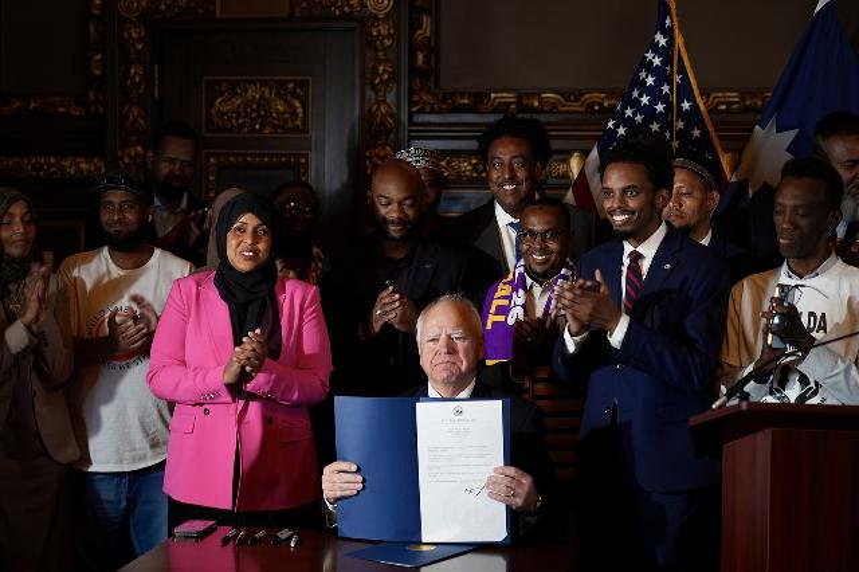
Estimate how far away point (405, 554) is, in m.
3.002
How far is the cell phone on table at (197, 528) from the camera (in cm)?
318.8
